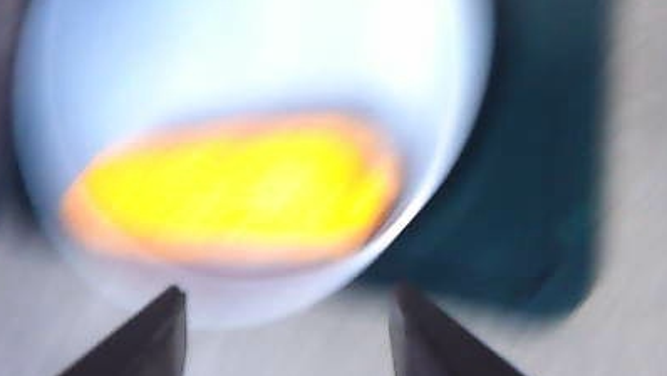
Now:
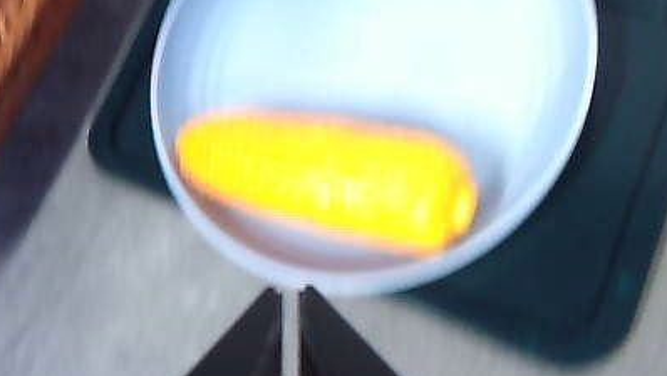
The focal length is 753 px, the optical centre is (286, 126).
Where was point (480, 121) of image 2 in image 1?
[381, 77]
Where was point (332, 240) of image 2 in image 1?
[255, 256]
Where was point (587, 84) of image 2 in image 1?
[469, 9]
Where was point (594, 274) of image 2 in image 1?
[542, 216]
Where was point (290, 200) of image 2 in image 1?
[194, 229]
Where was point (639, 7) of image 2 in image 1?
out of view
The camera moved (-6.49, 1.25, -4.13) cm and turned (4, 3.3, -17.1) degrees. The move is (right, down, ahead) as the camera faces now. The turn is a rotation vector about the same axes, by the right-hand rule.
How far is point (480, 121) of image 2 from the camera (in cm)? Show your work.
In image 1: (381, 77)
Lens distortion: small
Without the rotation = (381, 77) rotated by (-4, -3.3, 17.1) degrees = (340, 152)
Shift in x = 340 − 480 = -140 px
Pixels from centre = 340 − 286 = 54 px
Depth = (focal length × move right − pixels from centre × move ahead) ÷ shift = (753 × (-6.49) − 54 × (-4.13)) ÷ (-140) = (-4886.97 − (-223.02)) ÷ (-140) = -4663.95 ÷ (-140) = 33.3 cm
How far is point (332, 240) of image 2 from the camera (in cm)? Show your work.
In image 1: (255, 256)
Lens distortion: small
Without the rotation = (255, 256) rotated by (-4, -3.3, 17.1) degrees = (166, 289)
Shift in x = 166 − 332 = -166 px
Pixels from centre = 166 − 286 = -120 px
Depth = (focal length × move right − pixels from centre × move ahead) ÷ shift = (753 × (-6.49) − (-120) × (-4.13)) ÷ (-166) = (-4886.97 − 495.6) ÷ (-166) = -5382.57 ÷ (-166) = 32.4 cm
